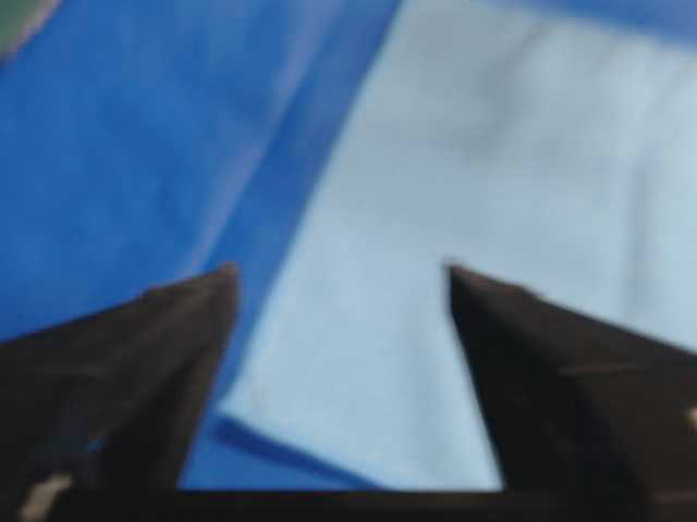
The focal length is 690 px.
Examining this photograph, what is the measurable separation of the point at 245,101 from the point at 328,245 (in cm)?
9.8

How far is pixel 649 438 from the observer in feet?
0.24

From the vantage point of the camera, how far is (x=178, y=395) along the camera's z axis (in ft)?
0.43

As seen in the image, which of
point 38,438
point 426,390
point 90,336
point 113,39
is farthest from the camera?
point 113,39

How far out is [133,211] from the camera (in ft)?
1.04

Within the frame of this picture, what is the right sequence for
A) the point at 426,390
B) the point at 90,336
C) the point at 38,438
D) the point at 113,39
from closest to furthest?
the point at 38,438 → the point at 90,336 → the point at 426,390 → the point at 113,39

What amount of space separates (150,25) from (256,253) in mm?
166

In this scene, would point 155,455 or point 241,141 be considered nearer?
point 155,455

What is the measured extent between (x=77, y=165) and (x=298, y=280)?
0.408 feet

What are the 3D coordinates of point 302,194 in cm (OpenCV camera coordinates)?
(-1.6, -2.9, 32.6)

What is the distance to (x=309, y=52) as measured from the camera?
0.38 m

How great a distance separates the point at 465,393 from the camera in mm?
275

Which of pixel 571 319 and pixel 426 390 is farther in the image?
pixel 426 390

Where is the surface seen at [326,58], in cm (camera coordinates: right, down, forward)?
(-0.5, -10.8, 37.6)

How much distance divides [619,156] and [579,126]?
0.99 inches

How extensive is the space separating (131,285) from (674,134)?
0.27 m

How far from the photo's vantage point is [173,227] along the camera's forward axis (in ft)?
1.03

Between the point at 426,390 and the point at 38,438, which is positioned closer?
the point at 38,438

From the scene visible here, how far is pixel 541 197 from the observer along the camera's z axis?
1.067 ft

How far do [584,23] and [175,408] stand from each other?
1.170 feet

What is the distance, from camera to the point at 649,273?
303 millimetres

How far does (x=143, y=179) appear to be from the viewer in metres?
0.33

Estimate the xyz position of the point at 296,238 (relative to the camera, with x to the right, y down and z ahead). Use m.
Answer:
(-0.018, -0.008, 0.312)
